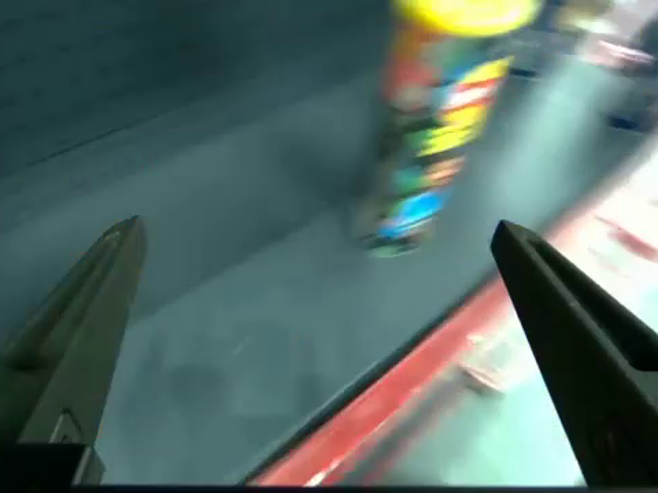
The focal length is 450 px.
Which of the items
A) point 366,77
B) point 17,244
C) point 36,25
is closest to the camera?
point 36,25

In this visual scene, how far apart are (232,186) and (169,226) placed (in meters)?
0.074

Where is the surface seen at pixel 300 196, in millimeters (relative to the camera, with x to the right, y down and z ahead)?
(-28, -47, 430)

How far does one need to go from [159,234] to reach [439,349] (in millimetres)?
251

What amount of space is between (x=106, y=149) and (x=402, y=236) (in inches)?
10.68

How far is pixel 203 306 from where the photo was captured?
0.345m

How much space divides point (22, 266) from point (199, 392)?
18.6 centimetres

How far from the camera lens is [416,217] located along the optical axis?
0.365m

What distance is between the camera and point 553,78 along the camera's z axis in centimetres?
61.5

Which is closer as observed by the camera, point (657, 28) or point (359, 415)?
point (359, 415)

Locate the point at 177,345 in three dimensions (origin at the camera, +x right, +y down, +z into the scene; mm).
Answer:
(-112, 74, 322)

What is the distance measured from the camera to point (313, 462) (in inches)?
11.51

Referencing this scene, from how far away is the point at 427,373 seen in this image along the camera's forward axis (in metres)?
0.352

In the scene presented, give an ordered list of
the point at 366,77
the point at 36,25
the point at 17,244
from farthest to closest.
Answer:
the point at 366,77, the point at 17,244, the point at 36,25

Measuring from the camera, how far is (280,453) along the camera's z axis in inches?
11.32

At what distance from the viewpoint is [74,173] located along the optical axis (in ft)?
1.246

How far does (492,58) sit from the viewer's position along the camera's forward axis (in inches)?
10.38

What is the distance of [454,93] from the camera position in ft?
0.929

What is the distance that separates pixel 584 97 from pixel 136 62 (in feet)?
1.739

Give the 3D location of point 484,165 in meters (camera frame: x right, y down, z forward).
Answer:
(0.160, -0.084, 0.487)

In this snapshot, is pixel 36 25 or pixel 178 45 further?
pixel 178 45

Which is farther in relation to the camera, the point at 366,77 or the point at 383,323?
the point at 366,77

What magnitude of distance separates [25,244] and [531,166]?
1.617 feet
